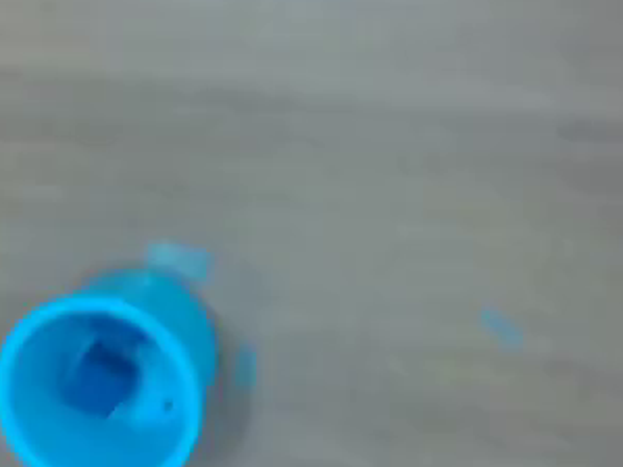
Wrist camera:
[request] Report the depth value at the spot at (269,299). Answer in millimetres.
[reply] 625 millimetres
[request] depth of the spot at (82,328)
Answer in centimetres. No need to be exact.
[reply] 64 centimetres
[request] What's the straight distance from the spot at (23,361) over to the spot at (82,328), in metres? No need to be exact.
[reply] 0.05 metres
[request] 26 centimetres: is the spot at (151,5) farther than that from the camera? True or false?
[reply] True
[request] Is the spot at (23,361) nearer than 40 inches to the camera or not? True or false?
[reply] True
